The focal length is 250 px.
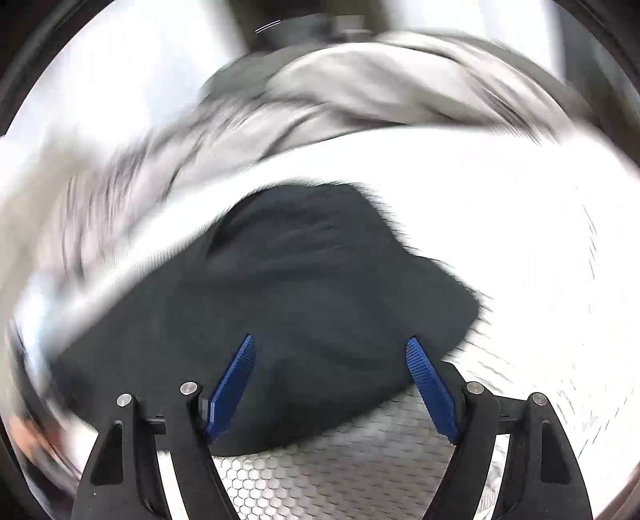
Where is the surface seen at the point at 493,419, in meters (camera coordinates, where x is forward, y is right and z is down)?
(0.051, 0.049, 0.044)

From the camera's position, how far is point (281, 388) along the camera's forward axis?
0.161 m

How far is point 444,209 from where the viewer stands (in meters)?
0.253

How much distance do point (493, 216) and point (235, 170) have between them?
21.24 inches

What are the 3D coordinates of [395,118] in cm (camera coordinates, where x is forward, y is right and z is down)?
(41.3, 13.3, -30.9)

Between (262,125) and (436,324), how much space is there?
1.797ft

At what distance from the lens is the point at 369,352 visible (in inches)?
6.34

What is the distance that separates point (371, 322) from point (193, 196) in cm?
55.8

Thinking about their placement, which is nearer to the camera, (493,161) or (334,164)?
(493,161)

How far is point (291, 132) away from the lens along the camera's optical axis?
484 millimetres

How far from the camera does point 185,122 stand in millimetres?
536

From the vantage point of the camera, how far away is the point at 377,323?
173 mm

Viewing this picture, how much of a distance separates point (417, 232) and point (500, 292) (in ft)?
0.343

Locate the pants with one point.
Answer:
(304, 288)

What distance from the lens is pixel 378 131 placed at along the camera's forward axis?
1.425 ft

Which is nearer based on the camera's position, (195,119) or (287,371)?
(287,371)

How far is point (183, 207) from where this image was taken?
504 millimetres
